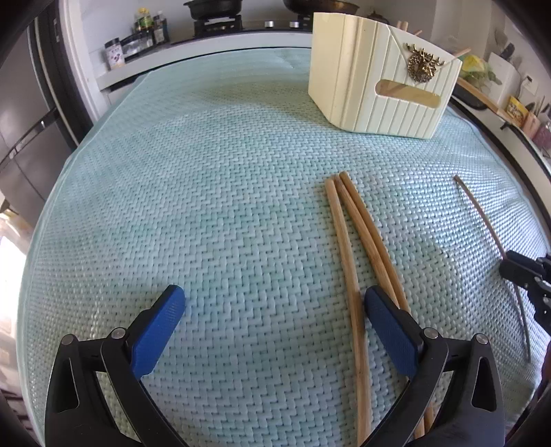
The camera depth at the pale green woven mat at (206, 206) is 0.142 m.
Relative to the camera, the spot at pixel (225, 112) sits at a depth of 0.216 m.
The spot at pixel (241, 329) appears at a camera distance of 0.099 m.
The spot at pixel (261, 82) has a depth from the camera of 0.277 m.
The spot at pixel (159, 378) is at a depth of 0.080 m.
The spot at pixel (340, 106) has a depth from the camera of 0.177 m.
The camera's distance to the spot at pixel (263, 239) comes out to 0.128 m.
